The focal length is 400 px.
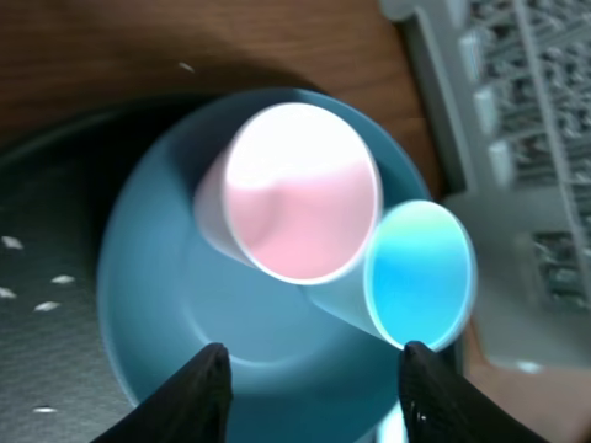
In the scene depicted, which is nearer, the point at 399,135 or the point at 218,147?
the point at 218,147

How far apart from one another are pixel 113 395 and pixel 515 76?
310mm

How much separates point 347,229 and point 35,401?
0.556 feet

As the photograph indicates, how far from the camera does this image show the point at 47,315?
0.652ft

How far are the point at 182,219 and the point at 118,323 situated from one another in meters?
0.067

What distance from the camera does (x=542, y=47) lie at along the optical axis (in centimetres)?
39.8

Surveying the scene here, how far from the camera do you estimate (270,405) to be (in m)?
0.237

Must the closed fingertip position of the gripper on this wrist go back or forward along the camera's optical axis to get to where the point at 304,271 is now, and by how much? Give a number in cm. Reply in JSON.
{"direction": "forward", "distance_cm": 8.0}

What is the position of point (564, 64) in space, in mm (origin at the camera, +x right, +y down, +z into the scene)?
(293, -171, 417)

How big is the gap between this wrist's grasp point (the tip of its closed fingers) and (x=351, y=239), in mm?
96

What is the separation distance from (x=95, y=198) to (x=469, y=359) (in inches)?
12.56

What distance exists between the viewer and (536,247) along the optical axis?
0.284 meters

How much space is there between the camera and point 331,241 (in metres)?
0.191

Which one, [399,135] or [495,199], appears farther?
[399,135]

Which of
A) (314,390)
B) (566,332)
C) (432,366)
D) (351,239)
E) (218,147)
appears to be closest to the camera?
(432,366)

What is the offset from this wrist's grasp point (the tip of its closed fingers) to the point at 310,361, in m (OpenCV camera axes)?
(0.006, 0.057, 0.164)

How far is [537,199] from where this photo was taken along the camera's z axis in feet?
0.874

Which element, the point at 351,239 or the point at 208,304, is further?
the point at 208,304

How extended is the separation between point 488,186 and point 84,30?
0.912 ft

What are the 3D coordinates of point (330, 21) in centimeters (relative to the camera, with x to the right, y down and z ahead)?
(2.6, -14.8, 29.4)

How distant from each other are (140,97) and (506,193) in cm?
25.0

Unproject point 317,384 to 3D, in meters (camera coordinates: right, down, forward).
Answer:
(0.014, 0.104, 0.253)

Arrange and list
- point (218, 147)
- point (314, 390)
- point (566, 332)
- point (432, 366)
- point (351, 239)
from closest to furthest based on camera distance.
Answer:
point (432, 366) → point (351, 239) → point (218, 147) → point (314, 390) → point (566, 332)

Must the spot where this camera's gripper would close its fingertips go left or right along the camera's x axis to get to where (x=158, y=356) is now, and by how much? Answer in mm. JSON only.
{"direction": "left", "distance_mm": 73}

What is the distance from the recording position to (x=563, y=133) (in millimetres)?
408

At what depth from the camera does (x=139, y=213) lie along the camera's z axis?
0.189 meters

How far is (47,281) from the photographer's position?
200mm
